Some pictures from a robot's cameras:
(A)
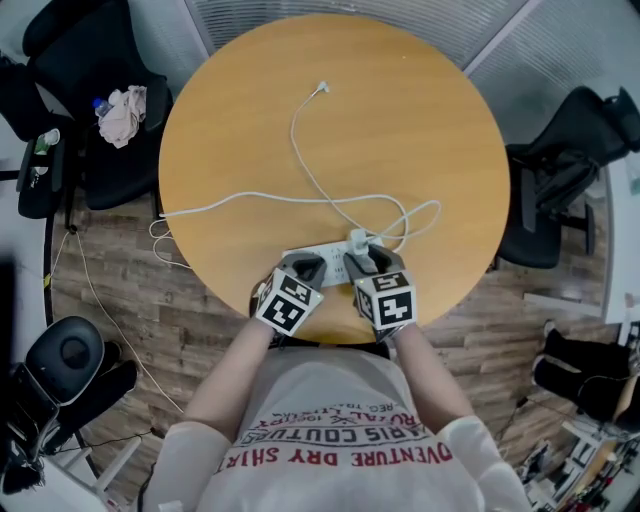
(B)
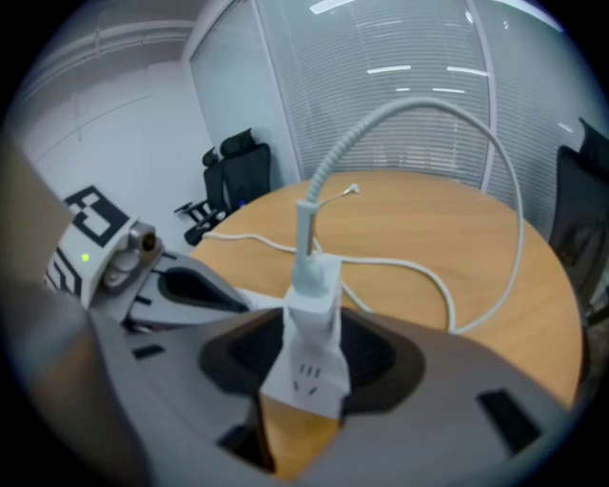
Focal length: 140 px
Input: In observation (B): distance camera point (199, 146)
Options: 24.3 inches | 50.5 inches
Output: 50.5 inches
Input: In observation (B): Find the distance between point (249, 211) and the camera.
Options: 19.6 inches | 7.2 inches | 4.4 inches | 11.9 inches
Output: 19.6 inches
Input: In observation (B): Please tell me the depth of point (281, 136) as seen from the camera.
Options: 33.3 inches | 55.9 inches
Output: 33.3 inches
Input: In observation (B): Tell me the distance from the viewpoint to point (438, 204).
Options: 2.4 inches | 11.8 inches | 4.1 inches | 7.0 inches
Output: 11.8 inches
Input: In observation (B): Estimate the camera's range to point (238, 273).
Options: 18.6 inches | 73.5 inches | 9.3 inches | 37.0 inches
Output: 9.3 inches
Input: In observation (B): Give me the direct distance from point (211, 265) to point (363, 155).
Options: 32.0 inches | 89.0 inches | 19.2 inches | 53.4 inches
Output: 32.0 inches
